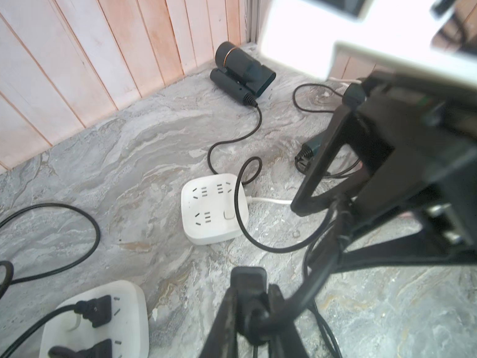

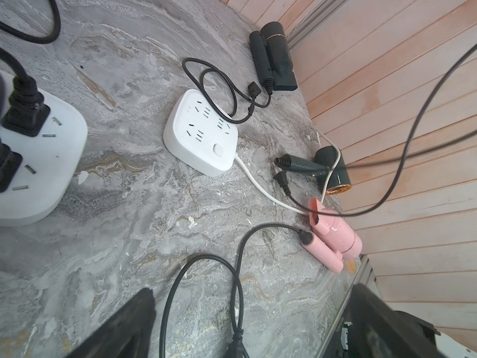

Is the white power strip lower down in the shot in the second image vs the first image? No
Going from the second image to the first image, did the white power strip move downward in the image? Yes
